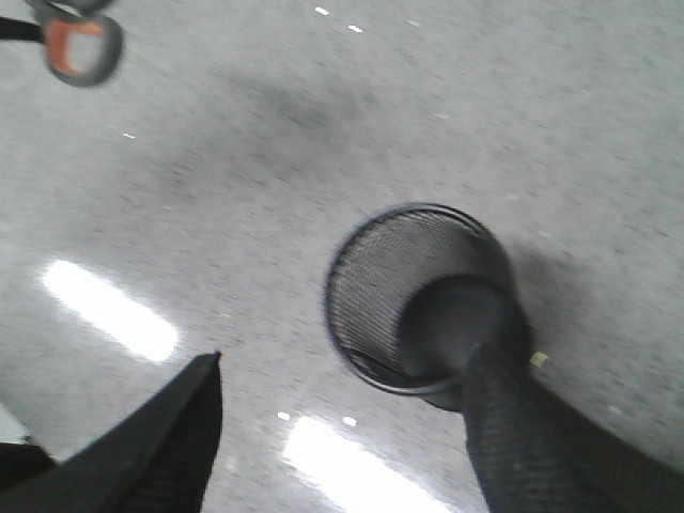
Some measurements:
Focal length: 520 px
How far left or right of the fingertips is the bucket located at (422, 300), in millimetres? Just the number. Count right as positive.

50

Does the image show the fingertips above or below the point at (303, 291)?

below

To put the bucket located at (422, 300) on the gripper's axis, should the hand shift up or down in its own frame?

down

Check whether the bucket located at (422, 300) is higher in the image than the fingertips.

yes

